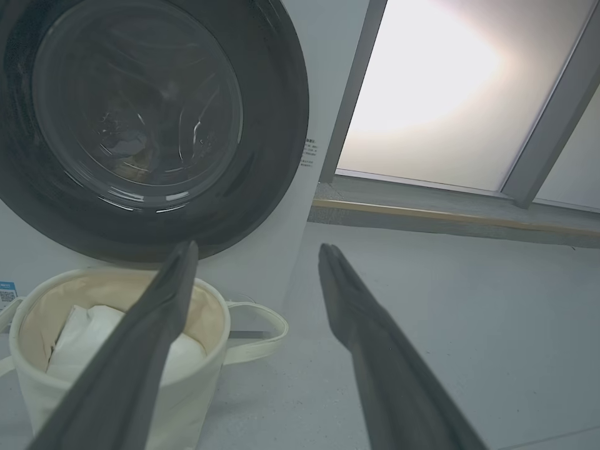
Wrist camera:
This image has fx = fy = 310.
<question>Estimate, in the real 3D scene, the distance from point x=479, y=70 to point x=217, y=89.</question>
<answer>Approximately 168.5 cm.</answer>
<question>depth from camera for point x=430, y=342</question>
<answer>Approximately 89.6 cm.</answer>
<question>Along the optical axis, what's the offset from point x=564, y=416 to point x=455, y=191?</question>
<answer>Approximately 116.8 cm.</answer>
